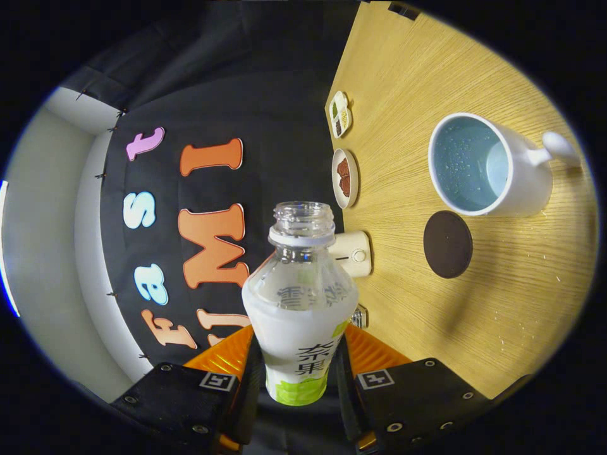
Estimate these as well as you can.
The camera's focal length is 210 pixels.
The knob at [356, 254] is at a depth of 17.9 in.
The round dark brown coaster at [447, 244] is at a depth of 8.8 in.
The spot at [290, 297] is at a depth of 3.3 in.
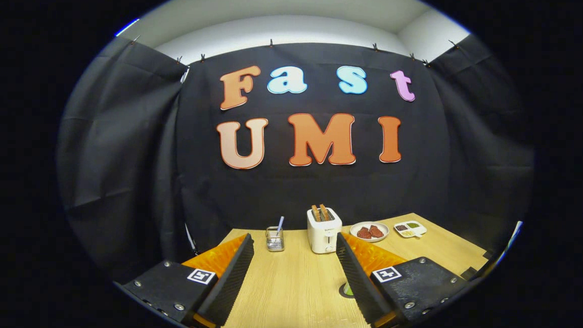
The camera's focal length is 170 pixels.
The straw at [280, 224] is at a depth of 26.1 in.
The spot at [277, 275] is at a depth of 17.0 in.
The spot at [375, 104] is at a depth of 33.2 in.
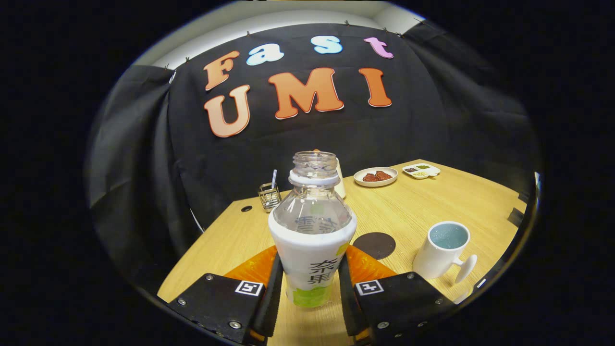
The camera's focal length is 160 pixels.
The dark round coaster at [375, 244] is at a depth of 11.2 in.
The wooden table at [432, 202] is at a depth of 14.1 in.
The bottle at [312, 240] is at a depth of 3.2 in.
